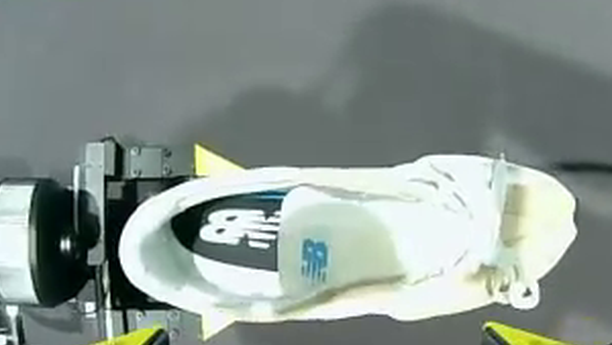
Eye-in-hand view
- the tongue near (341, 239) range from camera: 22.3 centimeters
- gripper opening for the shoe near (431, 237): 7.8 centimeters
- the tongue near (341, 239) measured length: 9.7 centimeters
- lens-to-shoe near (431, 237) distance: 23.3 centimeters
